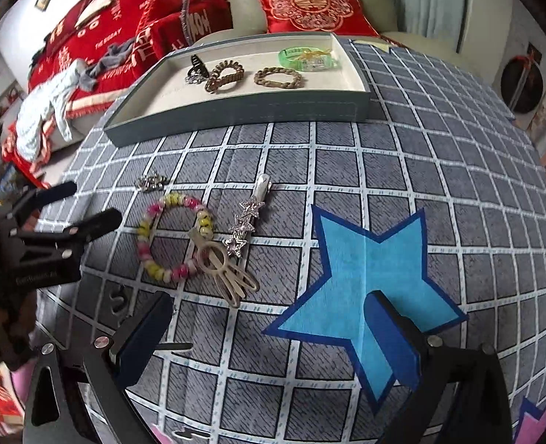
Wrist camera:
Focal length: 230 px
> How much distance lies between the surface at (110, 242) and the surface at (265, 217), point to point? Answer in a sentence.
That's roughly 14.0 cm.
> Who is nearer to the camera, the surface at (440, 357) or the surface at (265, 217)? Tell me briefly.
Closer: the surface at (440, 357)
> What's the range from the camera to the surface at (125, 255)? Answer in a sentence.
Its depth is about 15.4 cm.
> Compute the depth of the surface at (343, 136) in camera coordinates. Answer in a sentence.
I'd estimate 18.3 cm.
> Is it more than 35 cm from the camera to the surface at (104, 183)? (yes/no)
No.
